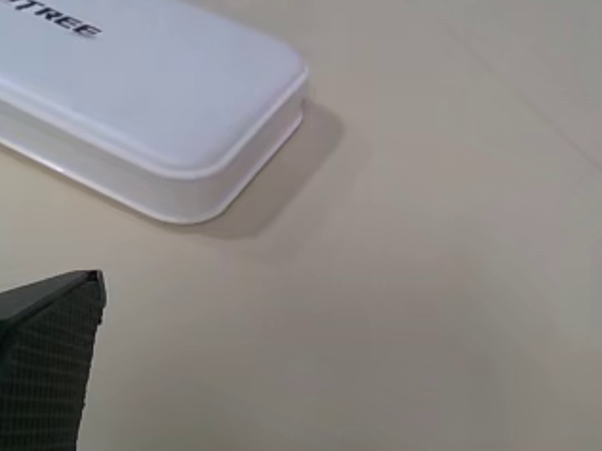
Give a pixel on a white box, and its distance along the optical axis in millimetres. Answer: x=27, y=54, 220 millimeters
depth from camera for the point at x=263, y=77 Answer: 231 millimeters
How far from the camera would you say the point at x=120, y=212 is? Answer: 229 millimeters
